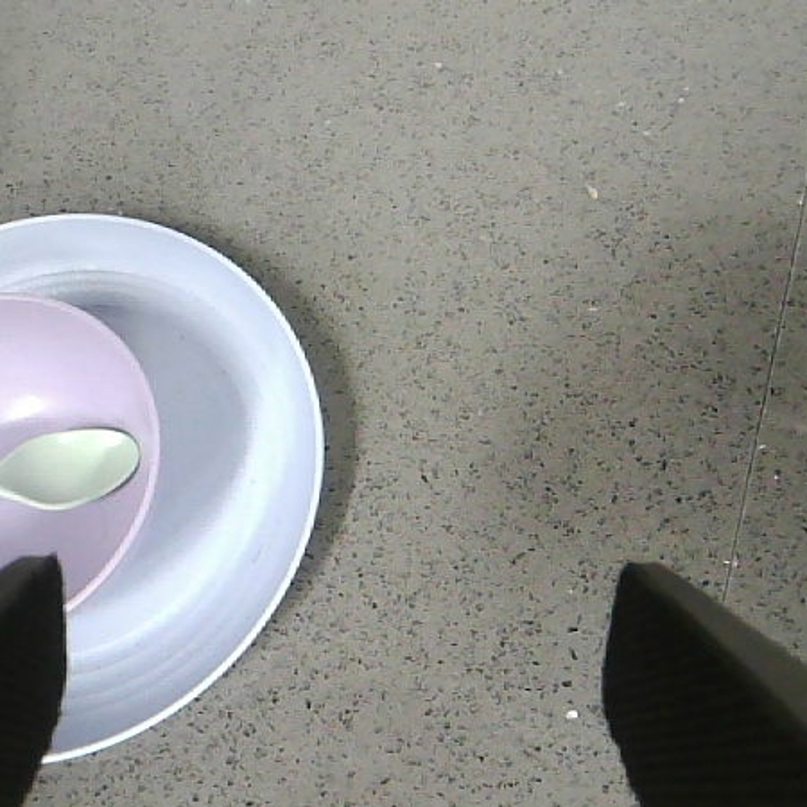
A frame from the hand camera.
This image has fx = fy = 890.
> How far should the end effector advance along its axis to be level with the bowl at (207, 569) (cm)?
roughly 20 centimetres
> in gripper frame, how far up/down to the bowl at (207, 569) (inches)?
down by 5 inches
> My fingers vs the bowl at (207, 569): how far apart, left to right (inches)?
left by 2 inches
